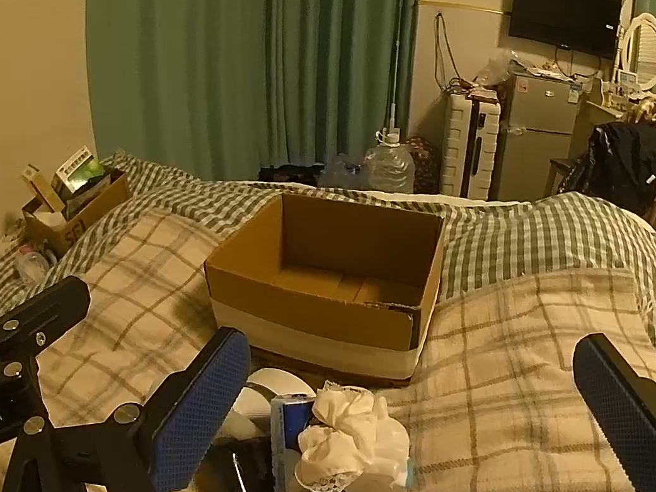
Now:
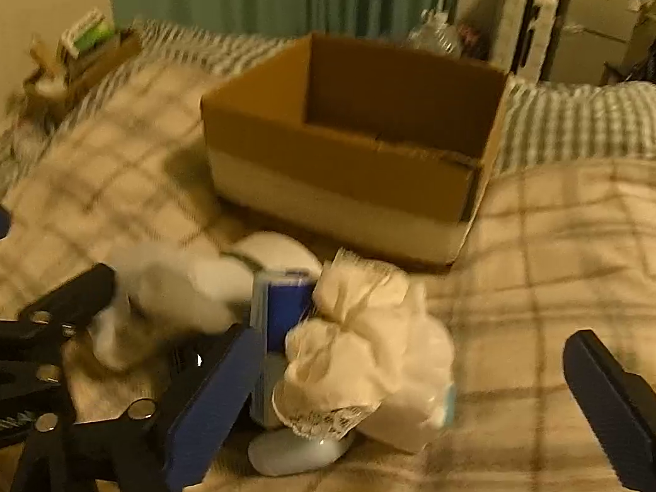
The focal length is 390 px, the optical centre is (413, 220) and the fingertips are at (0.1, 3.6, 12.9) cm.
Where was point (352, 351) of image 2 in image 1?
[342, 441]
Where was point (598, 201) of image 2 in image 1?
[526, 313]
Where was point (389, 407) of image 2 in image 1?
[369, 474]
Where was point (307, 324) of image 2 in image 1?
[310, 428]
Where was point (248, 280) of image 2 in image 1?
[265, 402]
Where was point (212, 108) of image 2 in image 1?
[211, 268]
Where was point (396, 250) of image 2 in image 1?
[365, 373]
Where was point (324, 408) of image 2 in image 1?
[328, 474]
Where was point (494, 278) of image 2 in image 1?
[442, 386]
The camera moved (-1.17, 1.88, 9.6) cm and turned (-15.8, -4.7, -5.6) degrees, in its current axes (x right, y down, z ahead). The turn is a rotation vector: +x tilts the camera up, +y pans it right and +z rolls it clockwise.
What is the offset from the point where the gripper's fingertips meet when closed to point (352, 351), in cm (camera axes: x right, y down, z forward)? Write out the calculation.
Match in image 1: (342, 441)
Lens distortion: too large to triangulate
Estimated depth: about 14.2 cm
Right of the camera: about -2.3 cm
Down from the camera: about 5.0 cm
Offset = (right, down, depth) - fingertips = (-2.3, 5.0, 14.2) - (0.1, 3.6, 12.9) = (-2.4, 1.4, 1.3) cm
Would closing now pinch that exact spot? maybe
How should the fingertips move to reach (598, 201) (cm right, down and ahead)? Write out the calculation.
Match in image 1: (526, 313)
Lens distortion: too large to triangulate
Estimated depth: about 32.0 cm
Right of the camera: about 16.6 cm
Down from the camera: about -1.6 cm
Offset = (right, down, depth) - fingertips = (16.6, -1.6, 32.0) - (0.1, 3.6, 12.9) = (16.5, -5.2, 19.1) cm
Would closing now pinch that exact spot? no
